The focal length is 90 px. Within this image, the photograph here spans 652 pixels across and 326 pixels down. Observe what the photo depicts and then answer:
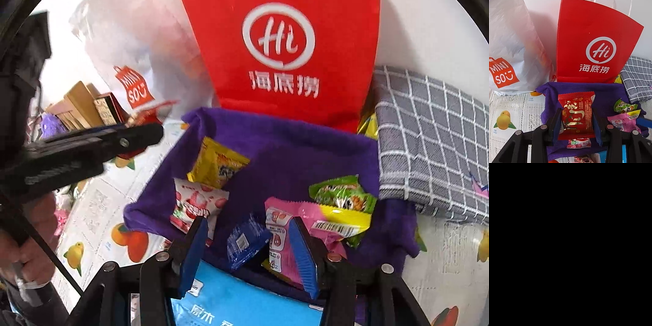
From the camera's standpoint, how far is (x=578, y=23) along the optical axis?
0.496ft

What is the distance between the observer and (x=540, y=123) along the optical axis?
8.39 inches

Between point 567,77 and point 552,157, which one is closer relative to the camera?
point 552,157

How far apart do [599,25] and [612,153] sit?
0.21 m

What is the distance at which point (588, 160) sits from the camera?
0.13 metres

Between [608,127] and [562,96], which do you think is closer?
[608,127]

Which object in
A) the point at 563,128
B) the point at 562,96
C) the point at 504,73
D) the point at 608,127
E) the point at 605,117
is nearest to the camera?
the point at 608,127

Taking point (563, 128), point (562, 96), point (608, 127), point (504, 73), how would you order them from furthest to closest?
point (504, 73) > point (562, 96) > point (563, 128) > point (608, 127)

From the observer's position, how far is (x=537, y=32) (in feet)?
0.82

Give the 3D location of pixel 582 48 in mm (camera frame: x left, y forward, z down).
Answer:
(-28, 202, -80)

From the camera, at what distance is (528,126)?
0.20m

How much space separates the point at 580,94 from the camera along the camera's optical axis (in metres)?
0.12

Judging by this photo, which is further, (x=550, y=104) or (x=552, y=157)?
(x=550, y=104)

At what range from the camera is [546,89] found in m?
0.25

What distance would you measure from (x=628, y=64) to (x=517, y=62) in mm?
435

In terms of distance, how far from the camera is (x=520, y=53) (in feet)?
0.50

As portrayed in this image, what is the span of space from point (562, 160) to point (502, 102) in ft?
0.86

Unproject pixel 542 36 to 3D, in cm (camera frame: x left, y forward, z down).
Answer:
(10.1, 26.7, -16.0)

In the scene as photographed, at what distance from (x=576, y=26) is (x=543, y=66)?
14.2cm

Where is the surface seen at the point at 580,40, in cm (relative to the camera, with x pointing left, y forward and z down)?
(-2.3, 18.4, -9.4)

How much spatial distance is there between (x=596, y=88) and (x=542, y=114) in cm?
19.5

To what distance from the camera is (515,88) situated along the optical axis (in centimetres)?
22.0

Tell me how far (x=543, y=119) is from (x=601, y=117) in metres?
0.16
